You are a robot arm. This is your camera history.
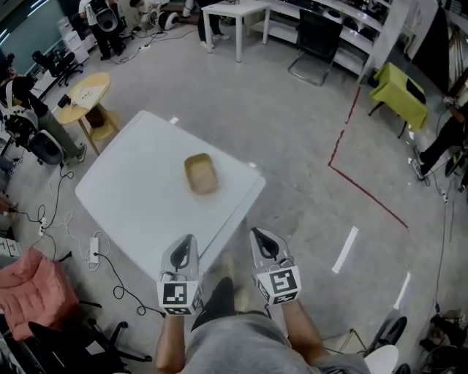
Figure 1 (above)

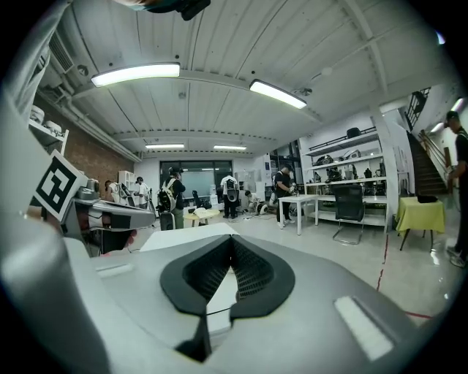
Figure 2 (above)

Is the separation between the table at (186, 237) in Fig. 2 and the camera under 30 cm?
Nope
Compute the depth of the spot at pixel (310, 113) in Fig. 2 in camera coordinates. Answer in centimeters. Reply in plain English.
Somewhere near 221 cm.
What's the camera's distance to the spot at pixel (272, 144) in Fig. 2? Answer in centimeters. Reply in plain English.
It's roughly 441 cm from the lens.
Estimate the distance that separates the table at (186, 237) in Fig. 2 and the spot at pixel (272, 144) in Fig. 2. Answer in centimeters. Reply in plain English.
About 468 cm.
